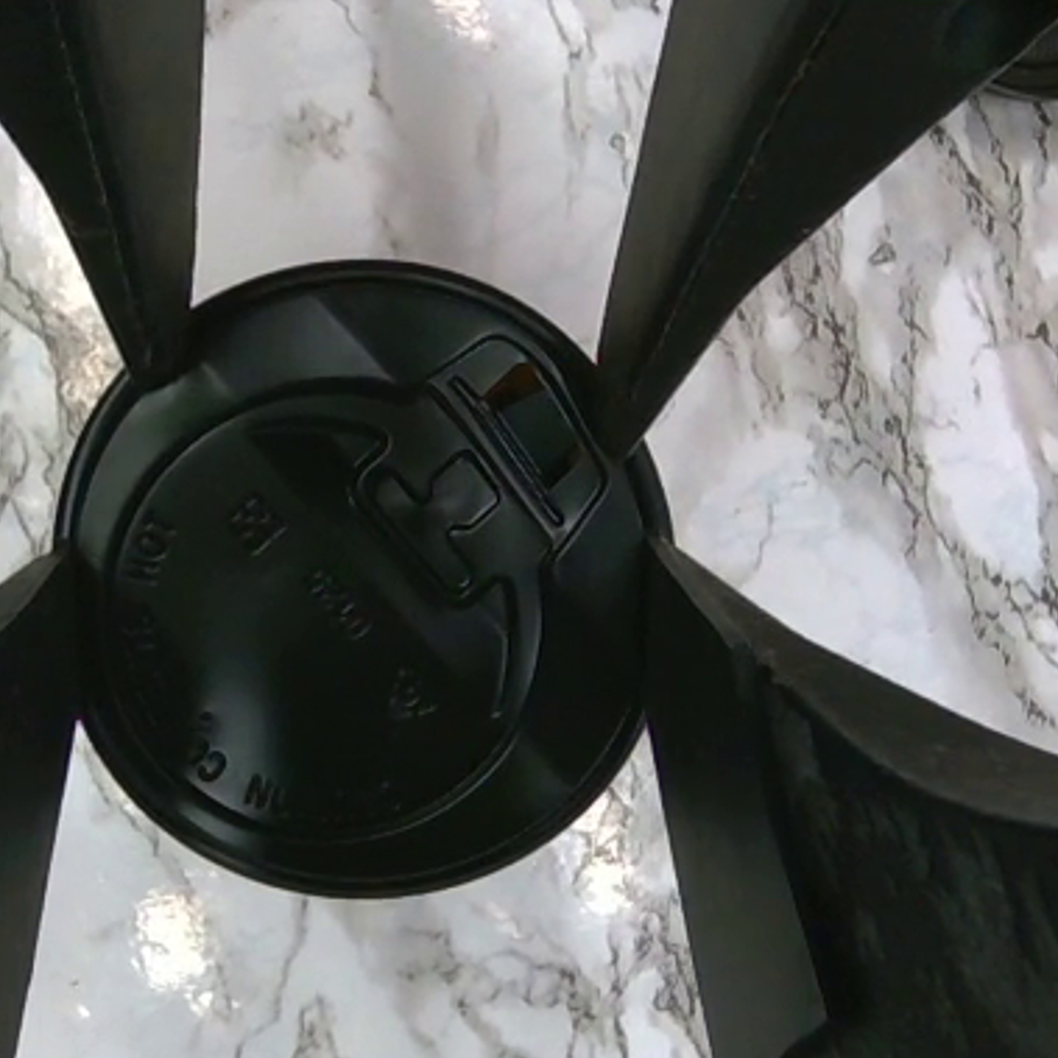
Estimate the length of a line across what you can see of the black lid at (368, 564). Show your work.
Physical span ≈ 8.4 cm
Opposite edges: (330, 269), (411, 892)
Apparent span = √((411 - 330)² + (892 - 269)²) = 628 px
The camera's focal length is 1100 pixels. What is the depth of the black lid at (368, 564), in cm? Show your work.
Distance from the camera = focal length · physical span / apparent span = 1100 · 8.4 / 628 = 14.7 cm
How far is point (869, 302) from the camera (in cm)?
26.7
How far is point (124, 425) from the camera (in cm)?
14.9
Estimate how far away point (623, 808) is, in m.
0.261
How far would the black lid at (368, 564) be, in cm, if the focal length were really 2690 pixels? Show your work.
Distance from the camera = focal length · physical span / apparent span = 2690 · 8.4 / 628 = 36.0 cm
